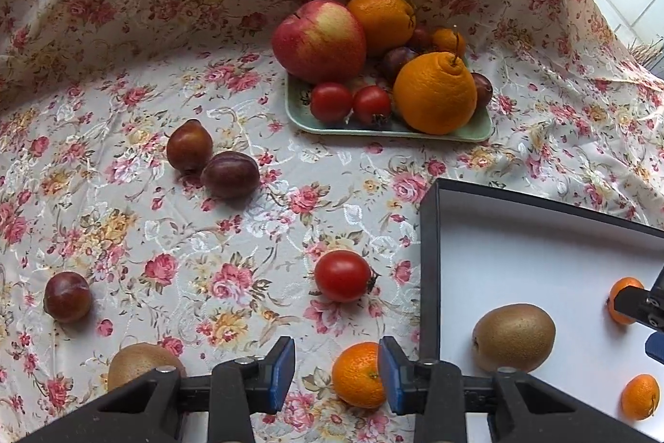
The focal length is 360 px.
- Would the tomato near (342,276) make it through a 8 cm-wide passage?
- yes
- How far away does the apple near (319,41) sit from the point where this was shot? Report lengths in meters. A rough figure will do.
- Somewhere near 0.23 m.
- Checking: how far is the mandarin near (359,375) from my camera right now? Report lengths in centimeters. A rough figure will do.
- The mandarin near (359,375) sits about 20 cm away.
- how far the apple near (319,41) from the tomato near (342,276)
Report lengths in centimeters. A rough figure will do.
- I get 17 cm.
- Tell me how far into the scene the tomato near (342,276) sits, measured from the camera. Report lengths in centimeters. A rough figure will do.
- About 22 cm from the camera.
